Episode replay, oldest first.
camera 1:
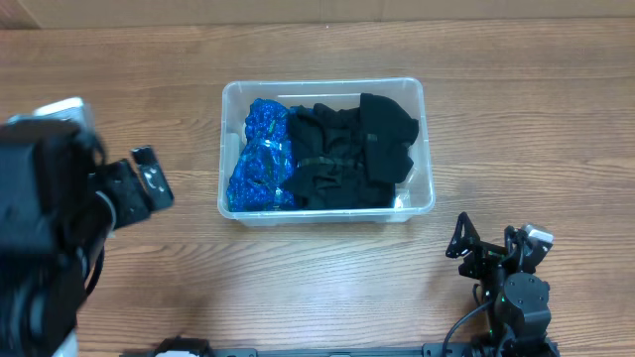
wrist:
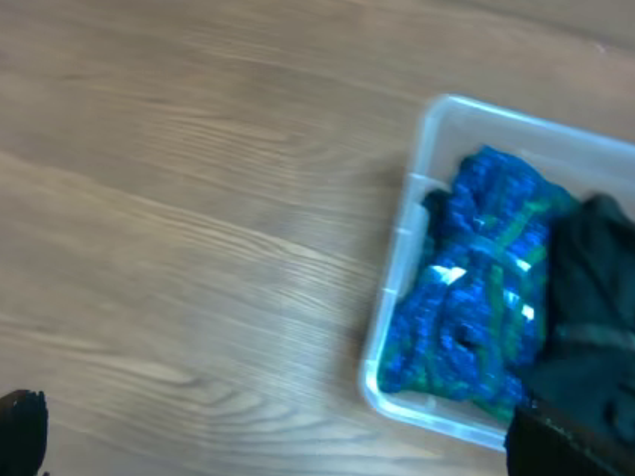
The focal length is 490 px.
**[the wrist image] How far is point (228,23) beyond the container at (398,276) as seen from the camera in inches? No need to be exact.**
9 in

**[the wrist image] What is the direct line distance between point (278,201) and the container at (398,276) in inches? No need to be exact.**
8 in

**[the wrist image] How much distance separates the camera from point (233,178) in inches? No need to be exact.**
21 in

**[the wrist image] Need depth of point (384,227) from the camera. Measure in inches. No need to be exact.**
21 in

